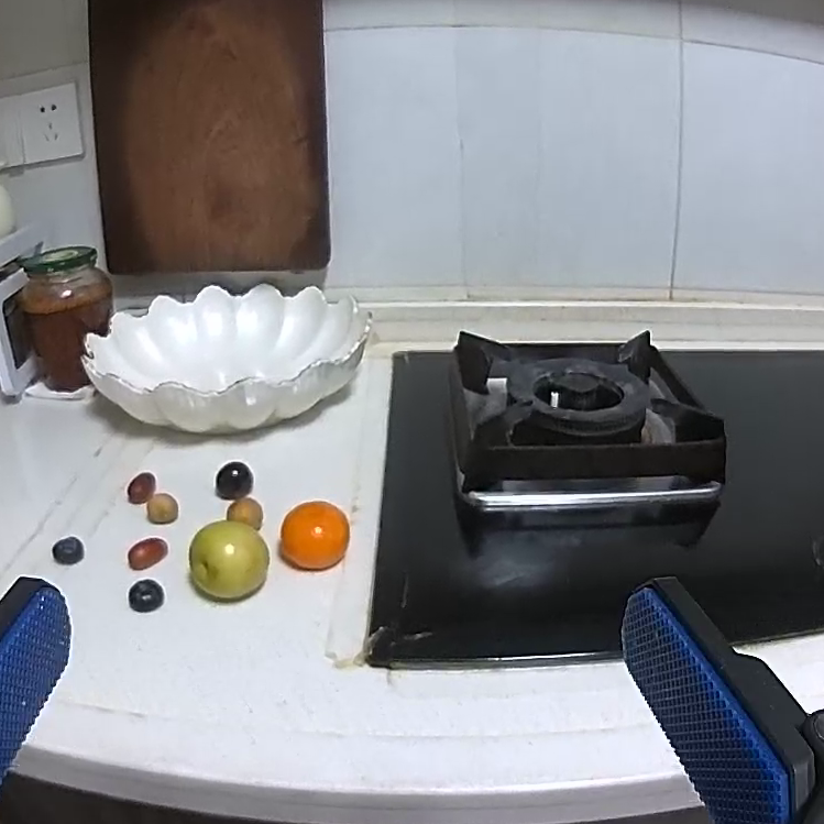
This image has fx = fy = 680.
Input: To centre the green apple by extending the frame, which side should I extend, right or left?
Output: Left.
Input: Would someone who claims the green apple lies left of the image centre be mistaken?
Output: No.
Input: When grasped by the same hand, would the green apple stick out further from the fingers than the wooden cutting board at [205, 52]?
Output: No.
